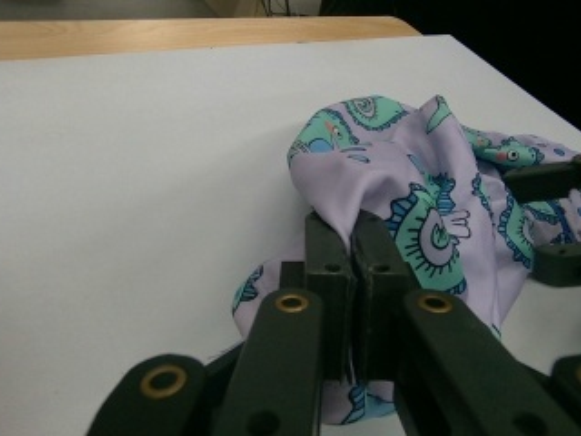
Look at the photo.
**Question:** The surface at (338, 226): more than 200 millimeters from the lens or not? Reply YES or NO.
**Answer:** NO.

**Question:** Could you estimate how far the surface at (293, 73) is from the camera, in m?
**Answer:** 0.387 meters.

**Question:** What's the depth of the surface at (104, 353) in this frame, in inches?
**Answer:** 7.1 inches.

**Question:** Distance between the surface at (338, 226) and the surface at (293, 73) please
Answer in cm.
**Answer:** 32.0 centimeters.

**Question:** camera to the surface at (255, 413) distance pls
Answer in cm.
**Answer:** 4.9 centimeters.

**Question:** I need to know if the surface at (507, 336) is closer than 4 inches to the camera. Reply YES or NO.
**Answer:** NO.

